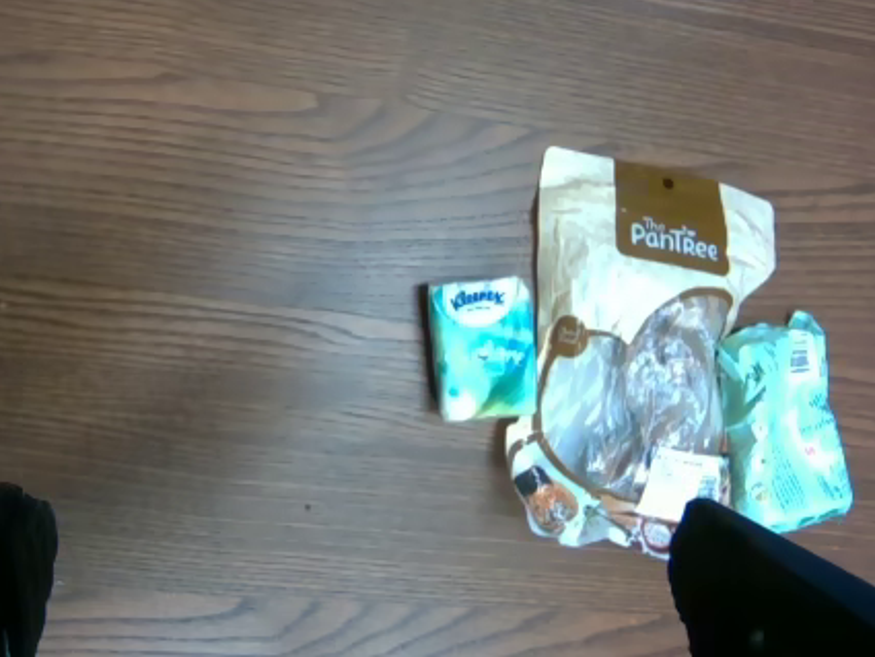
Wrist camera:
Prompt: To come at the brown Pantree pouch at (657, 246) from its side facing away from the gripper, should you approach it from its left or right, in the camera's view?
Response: right

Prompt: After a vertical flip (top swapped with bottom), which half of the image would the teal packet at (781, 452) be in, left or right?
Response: right

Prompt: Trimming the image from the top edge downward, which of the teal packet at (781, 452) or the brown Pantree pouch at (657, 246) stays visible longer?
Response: the teal packet

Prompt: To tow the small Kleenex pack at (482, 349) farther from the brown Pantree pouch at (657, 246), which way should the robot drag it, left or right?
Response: left

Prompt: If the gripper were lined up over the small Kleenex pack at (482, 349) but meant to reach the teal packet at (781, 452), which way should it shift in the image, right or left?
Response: right

